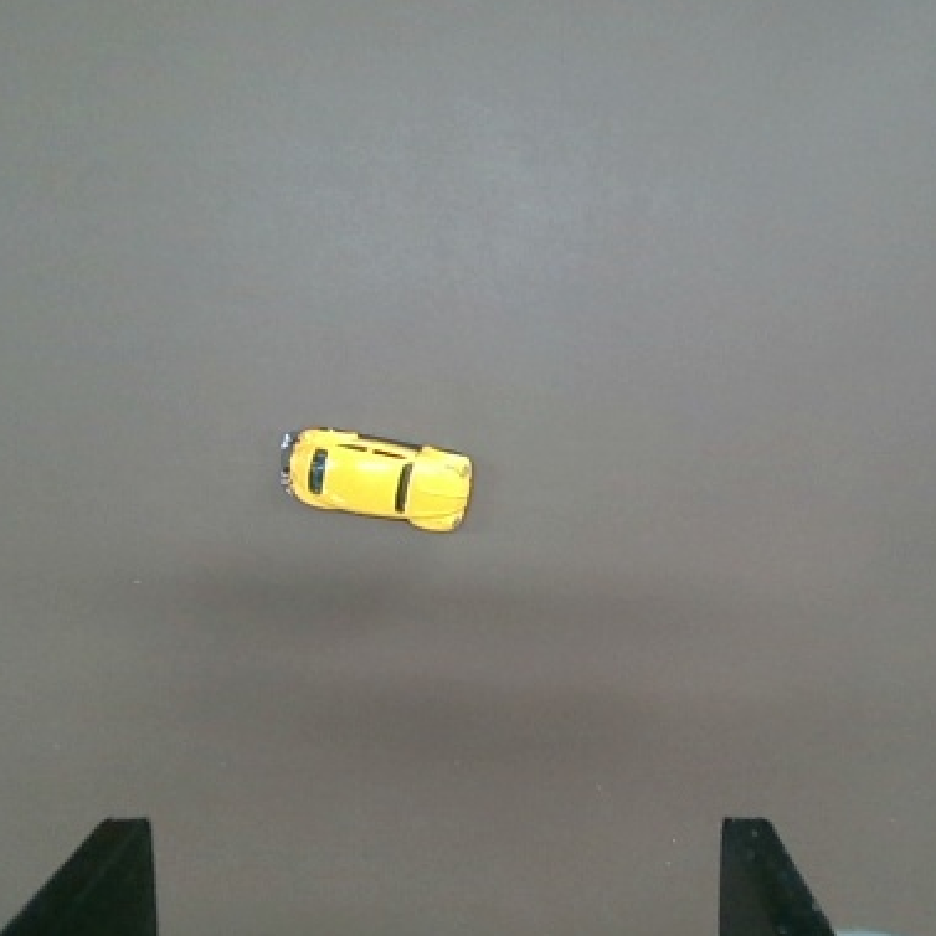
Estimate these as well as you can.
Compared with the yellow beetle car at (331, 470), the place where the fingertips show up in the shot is lower.
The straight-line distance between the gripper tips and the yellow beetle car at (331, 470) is 0.396 metres.
